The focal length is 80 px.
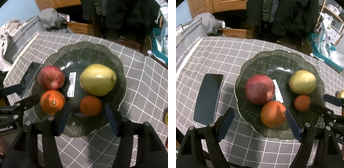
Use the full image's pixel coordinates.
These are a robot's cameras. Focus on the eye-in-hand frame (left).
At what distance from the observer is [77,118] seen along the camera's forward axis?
0.602 feet

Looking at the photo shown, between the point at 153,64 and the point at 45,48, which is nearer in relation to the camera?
the point at 153,64

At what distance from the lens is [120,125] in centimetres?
6.4

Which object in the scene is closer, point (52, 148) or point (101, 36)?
point (52, 148)

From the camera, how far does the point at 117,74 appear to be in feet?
0.513

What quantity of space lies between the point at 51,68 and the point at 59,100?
0.264 ft

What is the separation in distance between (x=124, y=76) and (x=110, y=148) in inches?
6.24

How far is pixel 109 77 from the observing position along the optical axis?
143mm

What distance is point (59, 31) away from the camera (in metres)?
0.628

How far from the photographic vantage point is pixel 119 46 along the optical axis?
21.6 centimetres

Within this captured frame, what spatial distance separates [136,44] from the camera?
0.468 metres

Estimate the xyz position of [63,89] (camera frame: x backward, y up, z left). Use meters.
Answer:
(-0.222, -0.014, 0.058)

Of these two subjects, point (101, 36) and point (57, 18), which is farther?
point (101, 36)

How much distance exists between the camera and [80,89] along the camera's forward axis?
0.694 feet

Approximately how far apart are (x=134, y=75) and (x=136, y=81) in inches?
0.75

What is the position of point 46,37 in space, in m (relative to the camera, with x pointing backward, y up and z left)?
(-0.330, 0.242, 0.198)

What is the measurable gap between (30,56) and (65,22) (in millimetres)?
596
